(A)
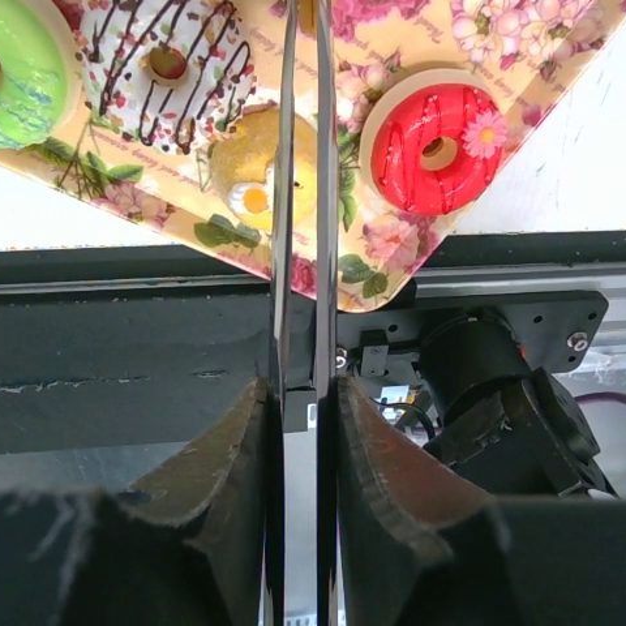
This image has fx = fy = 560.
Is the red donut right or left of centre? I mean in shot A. Right.
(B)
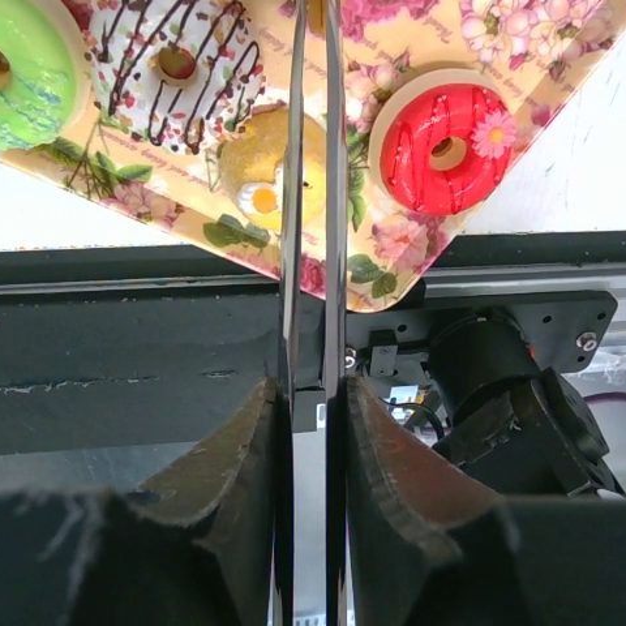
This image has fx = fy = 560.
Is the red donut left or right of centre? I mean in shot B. Right.
